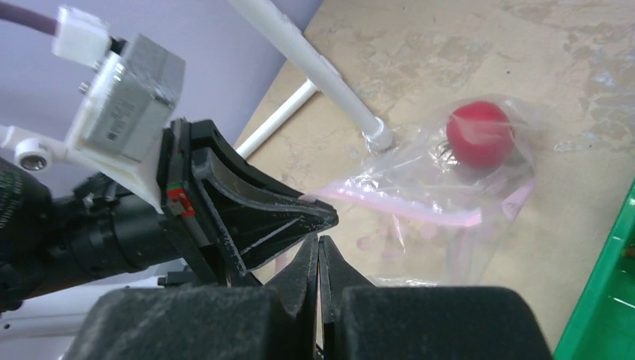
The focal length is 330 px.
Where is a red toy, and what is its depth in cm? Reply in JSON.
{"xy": [479, 130], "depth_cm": 34.6}
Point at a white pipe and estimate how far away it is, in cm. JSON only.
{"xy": [314, 67], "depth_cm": 33.2}
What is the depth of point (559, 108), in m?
0.378
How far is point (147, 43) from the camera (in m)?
0.140
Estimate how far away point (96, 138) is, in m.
0.131
